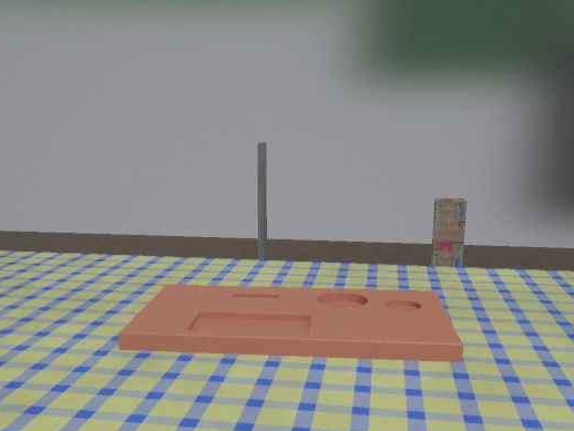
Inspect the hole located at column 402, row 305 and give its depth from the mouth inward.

Roughly 0.3 cm.

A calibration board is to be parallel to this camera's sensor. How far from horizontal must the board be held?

Roughly 81 degrees.

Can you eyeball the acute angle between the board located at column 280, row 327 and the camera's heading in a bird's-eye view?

Roughly 86 degrees.

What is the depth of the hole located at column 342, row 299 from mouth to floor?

Roughly 0.5 cm.

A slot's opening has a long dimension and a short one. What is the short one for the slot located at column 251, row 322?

Roughly 3.0 cm.

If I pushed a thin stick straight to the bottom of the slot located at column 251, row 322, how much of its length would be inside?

Roughly 0.3 cm.

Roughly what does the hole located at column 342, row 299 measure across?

Roughly 2.9 cm.

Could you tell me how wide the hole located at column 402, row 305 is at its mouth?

Roughly 2.0 cm.

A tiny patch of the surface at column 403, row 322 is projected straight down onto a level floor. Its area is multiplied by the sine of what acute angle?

Roughly 90 degrees.

